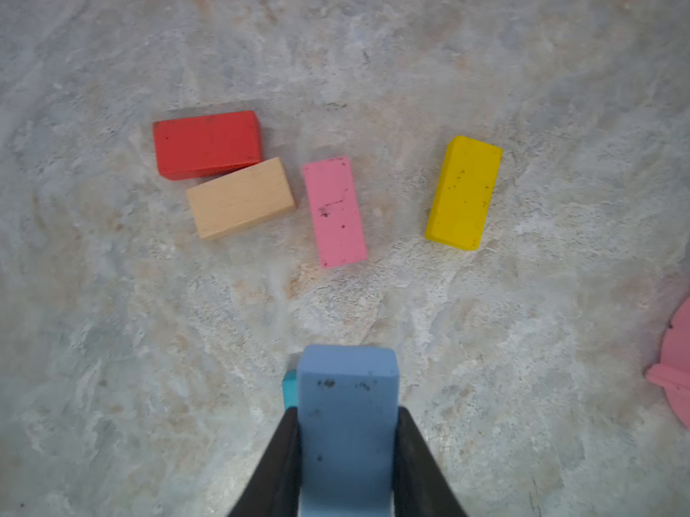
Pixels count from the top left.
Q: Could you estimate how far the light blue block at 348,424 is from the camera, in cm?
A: approximately 8.0 cm
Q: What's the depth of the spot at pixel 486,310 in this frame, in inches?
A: approximately 7.5 in
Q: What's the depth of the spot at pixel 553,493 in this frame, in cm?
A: approximately 18.9 cm
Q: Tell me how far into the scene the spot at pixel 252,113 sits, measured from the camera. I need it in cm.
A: approximately 17.6 cm
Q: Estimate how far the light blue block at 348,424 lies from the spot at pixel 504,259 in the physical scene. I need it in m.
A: approximately 0.157 m
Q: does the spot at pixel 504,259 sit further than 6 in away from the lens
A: yes
